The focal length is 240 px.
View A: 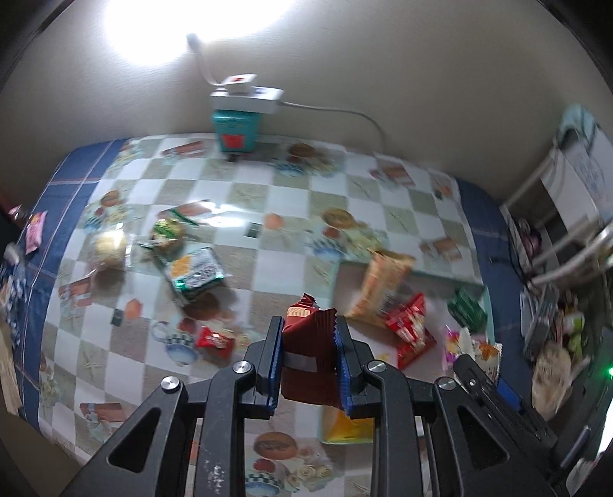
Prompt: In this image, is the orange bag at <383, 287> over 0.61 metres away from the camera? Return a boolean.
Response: false

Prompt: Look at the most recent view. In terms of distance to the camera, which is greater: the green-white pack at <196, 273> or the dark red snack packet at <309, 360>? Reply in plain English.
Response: That would be the green-white pack.

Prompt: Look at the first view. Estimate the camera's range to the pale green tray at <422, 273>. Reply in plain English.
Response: Depth: 0.314 metres.

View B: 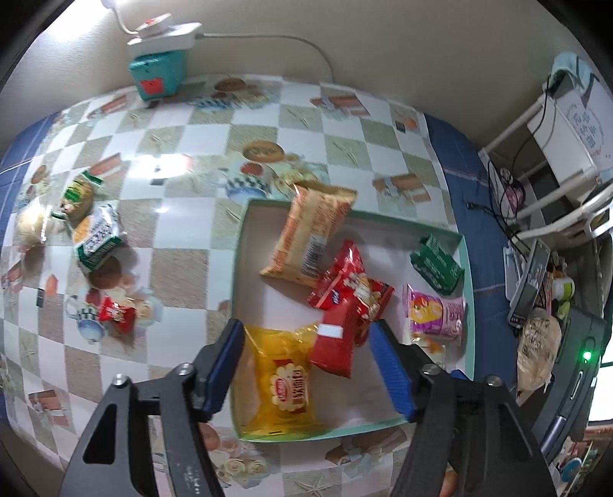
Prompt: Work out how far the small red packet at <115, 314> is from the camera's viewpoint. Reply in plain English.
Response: Roughly 0.171 metres from the viewpoint.

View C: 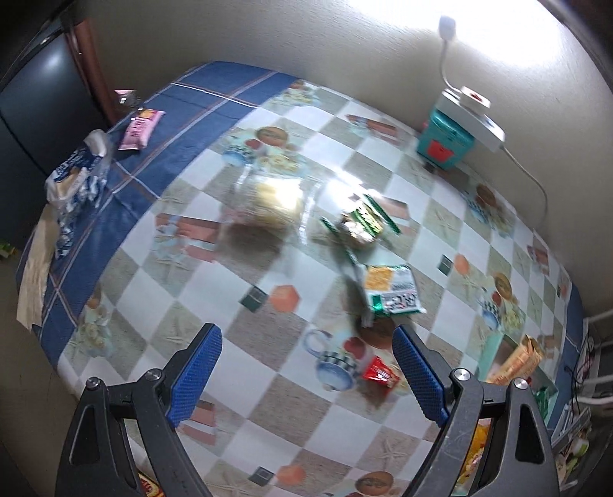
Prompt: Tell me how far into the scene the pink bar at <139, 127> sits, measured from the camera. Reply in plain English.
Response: About 0.263 metres from the camera.

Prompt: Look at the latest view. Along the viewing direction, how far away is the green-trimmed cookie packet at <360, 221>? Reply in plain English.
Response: 0.250 metres or so.

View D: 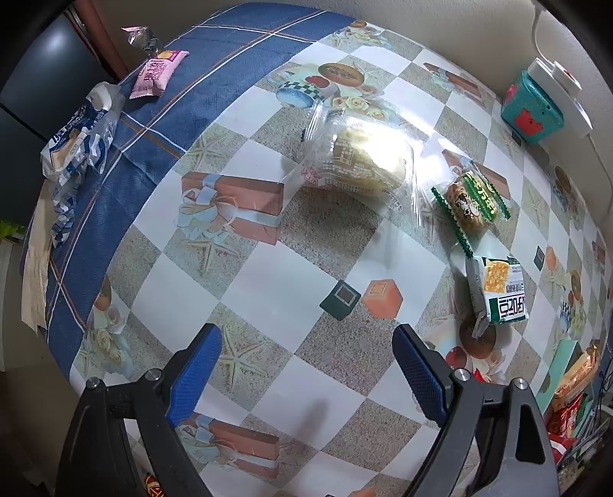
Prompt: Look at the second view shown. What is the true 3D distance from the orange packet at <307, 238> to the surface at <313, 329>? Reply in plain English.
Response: Roughly 0.081 metres in a straight line.

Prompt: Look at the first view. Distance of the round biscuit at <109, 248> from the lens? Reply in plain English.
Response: Looks like 0.246 metres.

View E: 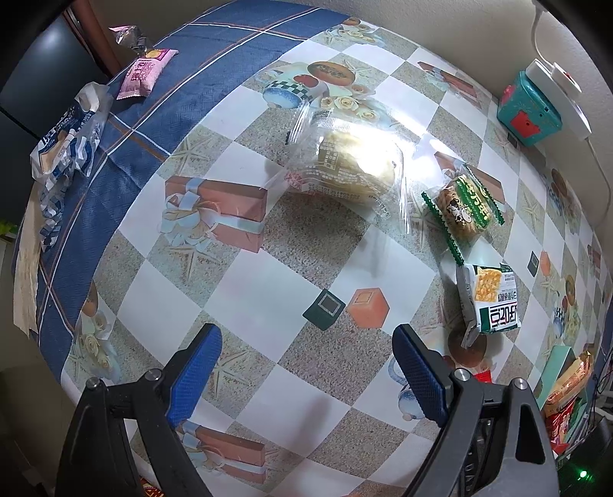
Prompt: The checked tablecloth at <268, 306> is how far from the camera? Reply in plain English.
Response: The depth is 0.158 metres.

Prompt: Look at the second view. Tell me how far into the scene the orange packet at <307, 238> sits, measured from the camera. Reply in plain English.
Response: Maybe 0.199 metres.

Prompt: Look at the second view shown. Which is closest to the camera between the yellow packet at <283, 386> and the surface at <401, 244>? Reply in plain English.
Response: the yellow packet at <283, 386>

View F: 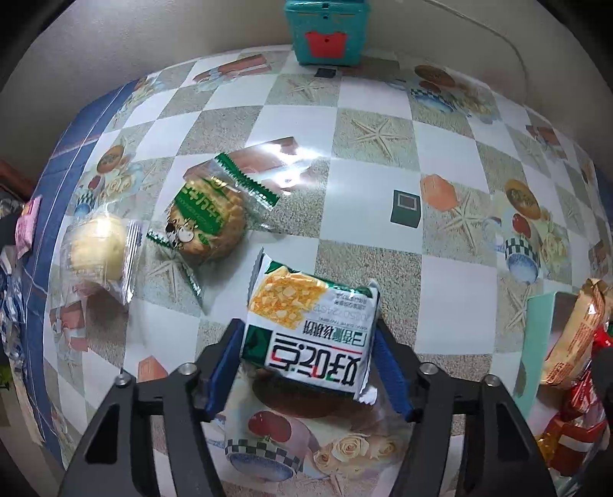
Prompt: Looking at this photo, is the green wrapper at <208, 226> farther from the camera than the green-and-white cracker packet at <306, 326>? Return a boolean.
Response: true

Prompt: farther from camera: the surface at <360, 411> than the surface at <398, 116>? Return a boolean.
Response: false

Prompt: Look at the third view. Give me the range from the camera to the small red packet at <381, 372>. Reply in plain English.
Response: Approximately 0.211 metres.

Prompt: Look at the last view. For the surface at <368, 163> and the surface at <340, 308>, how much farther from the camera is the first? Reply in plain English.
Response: By about 0.049 metres.

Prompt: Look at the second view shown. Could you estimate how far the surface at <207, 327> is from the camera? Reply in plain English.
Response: That's 0.206 metres.

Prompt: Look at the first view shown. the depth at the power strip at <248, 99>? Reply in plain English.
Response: Maybe 0.304 metres.

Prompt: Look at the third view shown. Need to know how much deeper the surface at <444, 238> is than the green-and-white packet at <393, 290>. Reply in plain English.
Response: 0.058 metres more distance.

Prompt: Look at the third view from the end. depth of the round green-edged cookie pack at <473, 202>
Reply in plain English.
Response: I'd estimate 0.150 metres.

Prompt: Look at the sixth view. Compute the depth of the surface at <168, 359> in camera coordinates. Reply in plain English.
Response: About 0.129 metres from the camera.

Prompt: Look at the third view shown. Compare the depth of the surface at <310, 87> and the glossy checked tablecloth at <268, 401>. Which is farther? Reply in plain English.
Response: The surface at <310, 87> is further away.

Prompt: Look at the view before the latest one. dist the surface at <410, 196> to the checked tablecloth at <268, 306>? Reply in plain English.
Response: My estimate is 0.139 metres.

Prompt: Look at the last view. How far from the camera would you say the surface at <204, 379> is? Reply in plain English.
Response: It's roughly 0.070 metres from the lens.

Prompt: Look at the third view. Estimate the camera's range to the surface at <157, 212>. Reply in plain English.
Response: That's 0.253 metres.

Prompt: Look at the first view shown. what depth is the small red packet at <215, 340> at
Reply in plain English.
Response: Maybe 0.248 metres.

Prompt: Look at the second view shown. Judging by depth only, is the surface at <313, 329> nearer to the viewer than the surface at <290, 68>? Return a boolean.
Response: true

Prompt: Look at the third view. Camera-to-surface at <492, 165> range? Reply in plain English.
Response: It's about 0.310 metres away.

